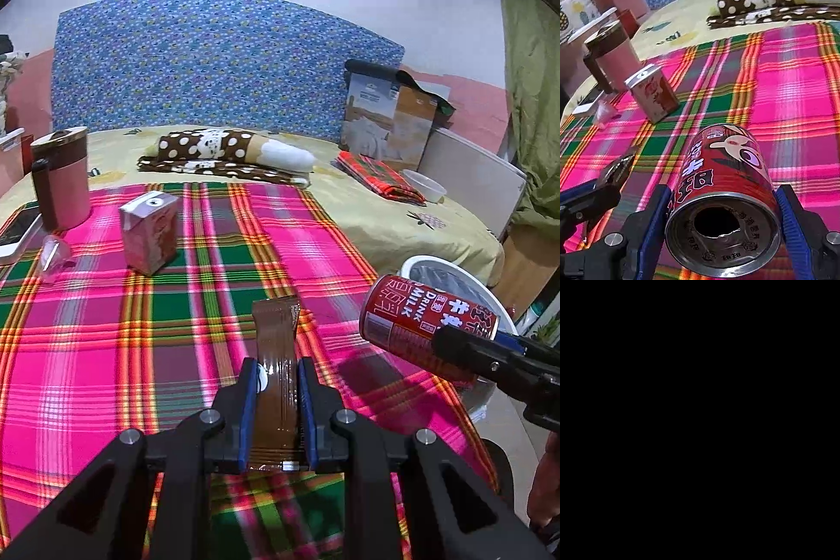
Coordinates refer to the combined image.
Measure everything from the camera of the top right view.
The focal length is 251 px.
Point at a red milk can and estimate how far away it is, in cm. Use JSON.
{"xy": [724, 196], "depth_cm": 9.4}
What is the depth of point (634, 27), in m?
1.42
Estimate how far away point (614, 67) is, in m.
0.45
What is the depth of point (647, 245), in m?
0.08
